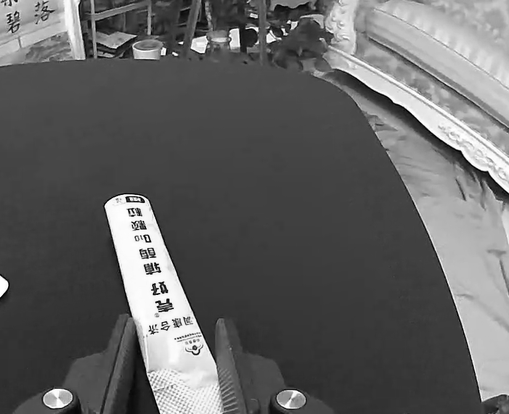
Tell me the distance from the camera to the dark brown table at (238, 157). The z-distance from the camera to the dark brown table at (238, 157) is 194 mm.
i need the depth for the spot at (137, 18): The spot at (137, 18) appears at a camera distance of 1395 mm.
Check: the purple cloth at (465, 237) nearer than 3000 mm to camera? yes
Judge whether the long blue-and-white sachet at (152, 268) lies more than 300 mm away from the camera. no
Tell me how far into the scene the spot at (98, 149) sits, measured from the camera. The distance between the camera and the spot at (98, 149) comes out to 181 mm.
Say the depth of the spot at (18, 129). The range from the camera to the spot at (18, 129) is 184 mm.
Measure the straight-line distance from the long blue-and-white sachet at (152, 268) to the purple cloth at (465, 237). Between the long blue-and-white sachet at (152, 268) and the purple cloth at (465, 237), the distance is 1238 mm.
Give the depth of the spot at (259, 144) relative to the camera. The z-distance from the camera to the spot at (259, 144) is 204 mm.
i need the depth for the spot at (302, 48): The spot at (302, 48) has a depth from the camera of 1327 mm.
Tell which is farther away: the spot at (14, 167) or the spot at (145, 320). Of the spot at (14, 167) and the spot at (145, 320), the one sitting further away is the spot at (14, 167).
